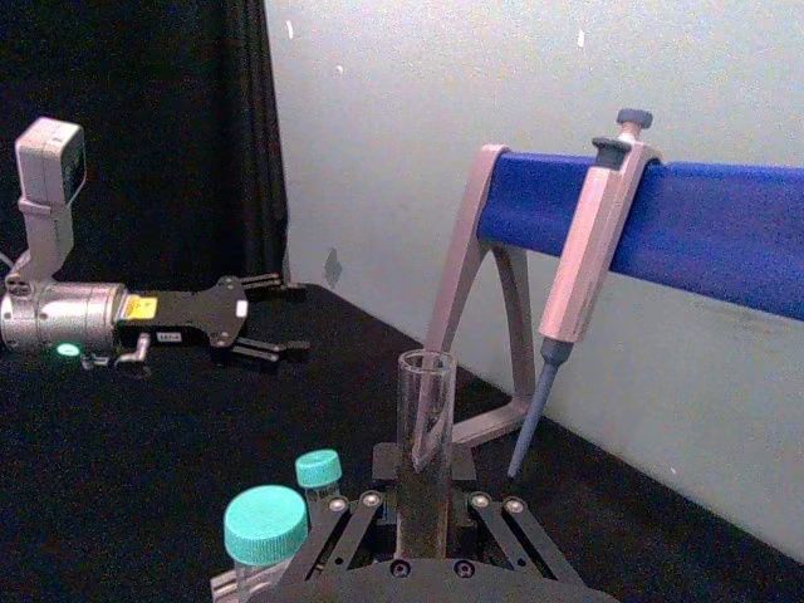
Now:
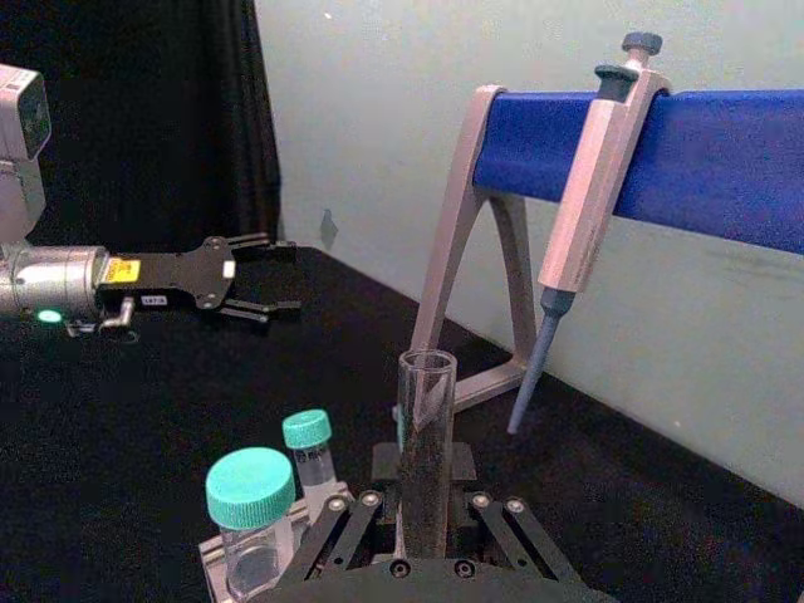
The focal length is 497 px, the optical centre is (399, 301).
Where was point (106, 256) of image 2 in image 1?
[124, 293]
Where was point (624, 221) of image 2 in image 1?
[620, 278]
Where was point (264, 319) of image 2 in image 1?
[274, 359]
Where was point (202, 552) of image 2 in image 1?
[213, 587]
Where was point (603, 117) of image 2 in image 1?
[600, 182]
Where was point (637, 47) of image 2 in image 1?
[630, 121]
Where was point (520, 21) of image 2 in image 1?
[523, 85]
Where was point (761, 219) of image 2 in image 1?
[745, 281]
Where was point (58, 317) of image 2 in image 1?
[76, 351]
